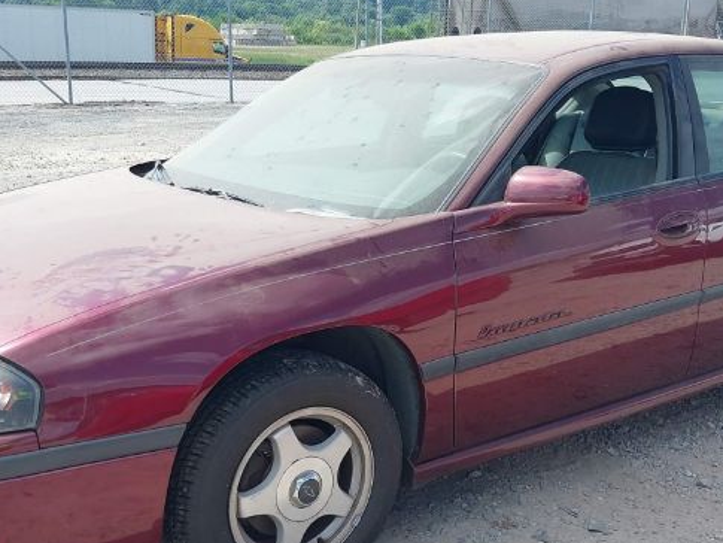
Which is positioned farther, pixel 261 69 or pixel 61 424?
pixel 261 69

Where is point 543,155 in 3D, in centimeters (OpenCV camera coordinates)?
(64, -40, 359)

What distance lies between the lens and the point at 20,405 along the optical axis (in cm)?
241

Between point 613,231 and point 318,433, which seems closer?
point 318,433

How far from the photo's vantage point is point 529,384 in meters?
3.34

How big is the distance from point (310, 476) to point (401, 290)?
0.60 m

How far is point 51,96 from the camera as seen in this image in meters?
18.1

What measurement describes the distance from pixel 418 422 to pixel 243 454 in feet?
2.15

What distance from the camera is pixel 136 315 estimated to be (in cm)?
257

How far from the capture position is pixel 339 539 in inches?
117

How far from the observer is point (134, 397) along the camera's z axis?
2508 millimetres

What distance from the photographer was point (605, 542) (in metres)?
3.30

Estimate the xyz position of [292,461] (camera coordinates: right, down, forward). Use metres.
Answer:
(-0.19, 0.53, 2.82)

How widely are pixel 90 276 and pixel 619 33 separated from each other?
254 centimetres

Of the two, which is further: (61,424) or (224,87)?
(224,87)

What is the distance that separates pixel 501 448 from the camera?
3344mm

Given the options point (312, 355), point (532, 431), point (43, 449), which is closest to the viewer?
point (43, 449)

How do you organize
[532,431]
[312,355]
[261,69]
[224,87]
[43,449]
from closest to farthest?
[43,449] → [312,355] → [532,431] → [224,87] → [261,69]

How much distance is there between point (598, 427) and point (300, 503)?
5.14ft

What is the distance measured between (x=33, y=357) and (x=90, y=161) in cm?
837

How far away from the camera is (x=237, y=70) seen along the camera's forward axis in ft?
88.5

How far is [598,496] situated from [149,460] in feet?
5.87

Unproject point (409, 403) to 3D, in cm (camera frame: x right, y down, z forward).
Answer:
(15, 41, 310)
